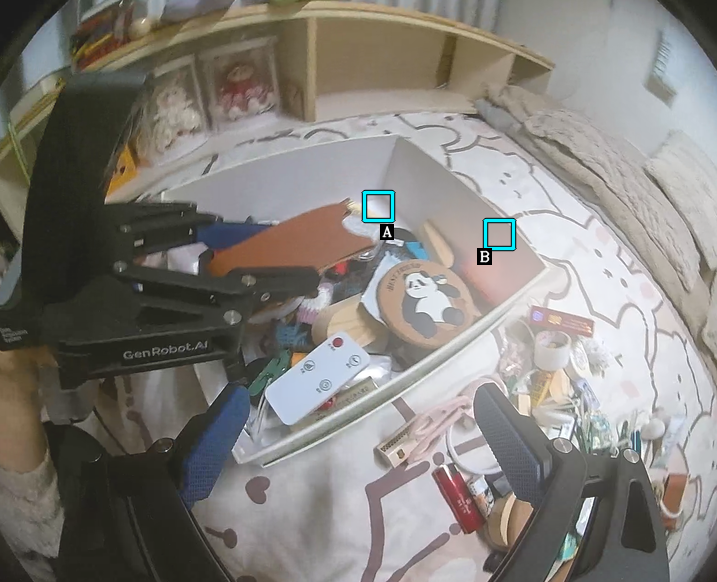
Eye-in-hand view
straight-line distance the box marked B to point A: 20.1 centimetres
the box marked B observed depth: 28.1 centimetres
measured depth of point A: 42.5 centimetres
